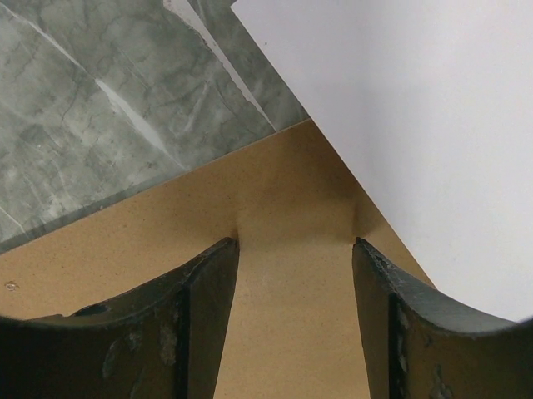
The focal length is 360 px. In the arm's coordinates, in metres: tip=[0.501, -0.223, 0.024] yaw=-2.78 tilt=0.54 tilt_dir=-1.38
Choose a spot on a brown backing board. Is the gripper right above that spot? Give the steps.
Brown backing board: pixel (278, 197)
Where the gripper would land: (292, 235)
Error right in the picture ≈ -0.006 m
Error up in the picture ≈ 0.018 m
Picture right, in the arm's axes = (cos(yaw), sin(yaw)) = (cos(-2.78), sin(-2.78)) = (-0.935, -0.354)
Picture up, in the arm's axes = (-sin(yaw), cos(yaw)) = (0.354, -0.935)
Move = error right × picture right + error up × picture up = -0.006 × (-0.935, -0.354) + 0.018 × (0.354, -0.935) = (0.012, -0.015) m
New position = tip + move = (0.501, -0.223) + (0.012, -0.015) = (0.513, -0.238) m
Length of the move = √(0.012² + (-0.015)²) = 0.019 m
Lined up (within 0.02 m)? 0.019 < 0.02, so yes
